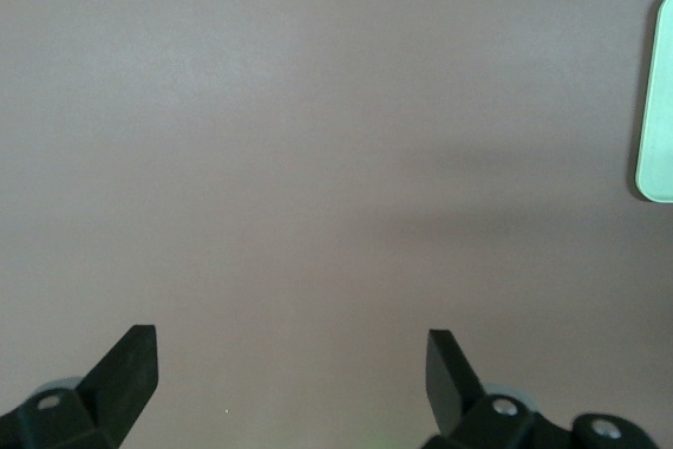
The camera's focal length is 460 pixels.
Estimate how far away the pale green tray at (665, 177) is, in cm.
57.4
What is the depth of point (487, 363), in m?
0.637
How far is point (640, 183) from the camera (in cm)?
59.0
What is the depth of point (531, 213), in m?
0.602
